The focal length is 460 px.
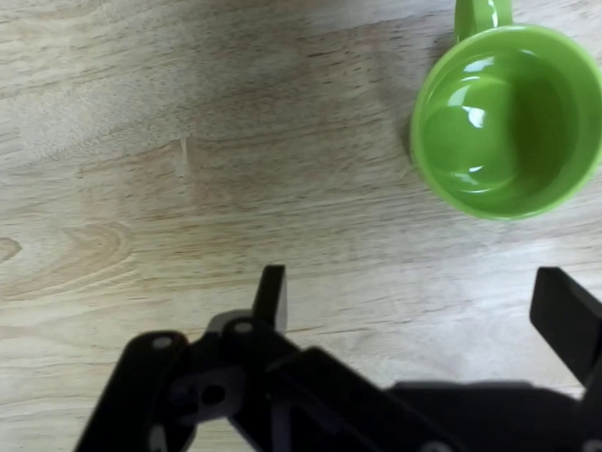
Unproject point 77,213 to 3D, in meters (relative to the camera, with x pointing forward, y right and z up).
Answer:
(0.358, -0.169, 0.010)

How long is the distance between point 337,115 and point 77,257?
0.226 metres

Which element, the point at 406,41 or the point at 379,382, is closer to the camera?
the point at 406,41

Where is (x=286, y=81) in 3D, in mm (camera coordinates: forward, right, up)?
(313, -9, 98)

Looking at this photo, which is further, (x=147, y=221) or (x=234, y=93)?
(x=147, y=221)

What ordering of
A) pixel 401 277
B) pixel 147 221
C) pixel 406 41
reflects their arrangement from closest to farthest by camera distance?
pixel 406 41, pixel 401 277, pixel 147 221

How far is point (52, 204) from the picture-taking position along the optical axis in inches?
14.22

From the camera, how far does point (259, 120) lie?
32.0 cm

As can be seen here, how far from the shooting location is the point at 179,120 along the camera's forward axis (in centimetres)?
33.2

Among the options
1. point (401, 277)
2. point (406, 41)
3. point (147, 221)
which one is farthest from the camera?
point (147, 221)

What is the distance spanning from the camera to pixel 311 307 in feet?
1.092

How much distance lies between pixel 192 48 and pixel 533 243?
0.266 metres

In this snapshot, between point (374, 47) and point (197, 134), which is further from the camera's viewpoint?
point (197, 134)

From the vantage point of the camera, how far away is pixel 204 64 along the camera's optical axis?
0.322 m

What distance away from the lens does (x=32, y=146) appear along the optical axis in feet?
1.172

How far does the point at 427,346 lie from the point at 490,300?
0.178 ft

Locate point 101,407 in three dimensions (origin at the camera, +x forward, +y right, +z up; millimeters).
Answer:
(90, -38, -35)

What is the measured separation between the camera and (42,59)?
1.133 feet

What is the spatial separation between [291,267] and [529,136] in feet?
0.586

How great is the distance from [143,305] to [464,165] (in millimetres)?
256

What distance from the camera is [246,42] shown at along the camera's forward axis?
314 millimetres

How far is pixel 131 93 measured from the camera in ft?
1.102

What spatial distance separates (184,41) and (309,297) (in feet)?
0.653
